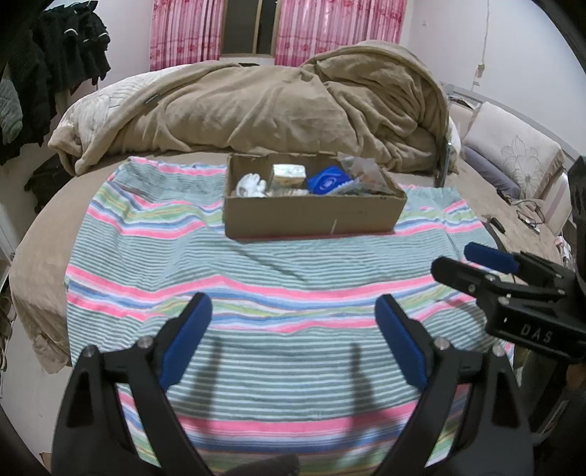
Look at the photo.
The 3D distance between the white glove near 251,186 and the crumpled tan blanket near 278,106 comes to 320 millimeters.
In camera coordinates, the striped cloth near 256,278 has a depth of 240 millimeters.
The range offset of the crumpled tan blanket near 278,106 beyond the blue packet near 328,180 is 187 millimeters.
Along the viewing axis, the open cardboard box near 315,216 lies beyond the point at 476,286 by 183 millimeters.
